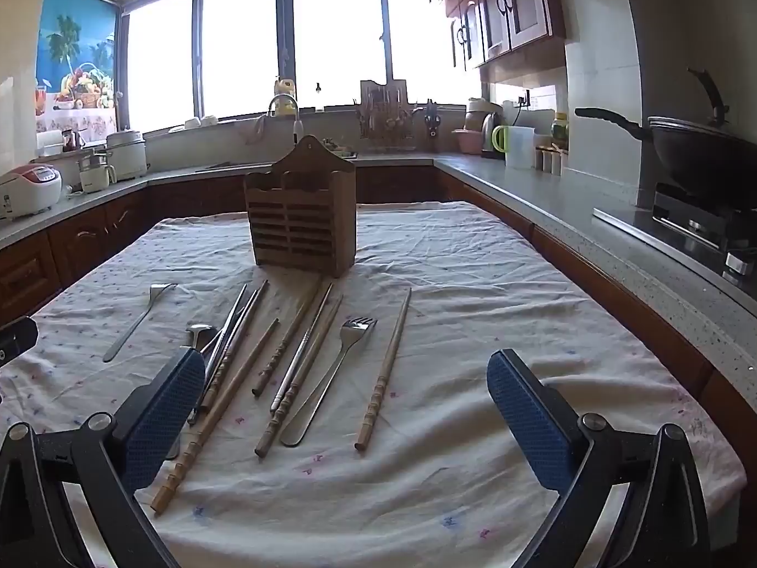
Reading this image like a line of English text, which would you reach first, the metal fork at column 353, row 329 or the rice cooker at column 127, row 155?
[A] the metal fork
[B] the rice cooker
B
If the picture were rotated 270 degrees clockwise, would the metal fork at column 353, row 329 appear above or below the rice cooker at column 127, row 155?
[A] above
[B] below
A
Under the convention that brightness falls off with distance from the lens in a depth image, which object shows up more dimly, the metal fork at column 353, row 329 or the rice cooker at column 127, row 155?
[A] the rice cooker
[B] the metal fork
A
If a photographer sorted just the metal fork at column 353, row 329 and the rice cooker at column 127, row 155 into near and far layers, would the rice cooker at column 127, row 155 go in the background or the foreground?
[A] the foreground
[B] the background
B
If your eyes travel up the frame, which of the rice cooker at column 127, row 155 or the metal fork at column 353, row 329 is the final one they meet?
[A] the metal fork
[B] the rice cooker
B
